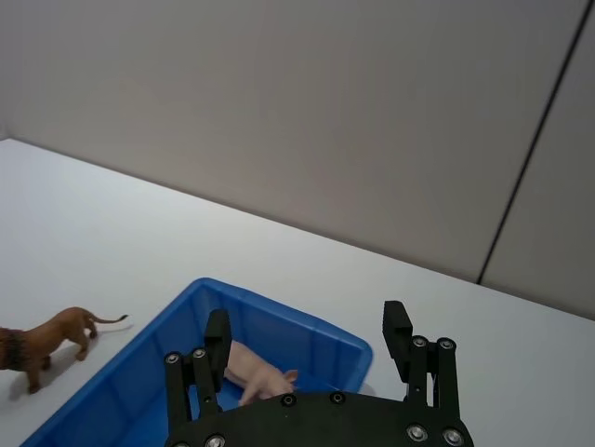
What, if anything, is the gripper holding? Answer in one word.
Nothing

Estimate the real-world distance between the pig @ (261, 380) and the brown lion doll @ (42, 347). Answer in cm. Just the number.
20.2

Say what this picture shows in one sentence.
An open black gripper is in front of a blue box with a toy pig inside, while a toy lion stands on the white surface to the left.

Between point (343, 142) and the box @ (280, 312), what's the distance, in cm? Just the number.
22.7

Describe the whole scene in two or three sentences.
A blue open-topped box sits on a white surface with a pink toy pig inside it, and a brown toy lion stands outside the box at the left edge. A black two-fingered gripper reaches in from the bottom with its fingers apart. Behind the surface is a plain greyish wall or panel with a dark vertical gap on the right.

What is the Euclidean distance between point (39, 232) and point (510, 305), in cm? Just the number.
62.8

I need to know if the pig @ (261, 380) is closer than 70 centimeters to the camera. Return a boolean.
true

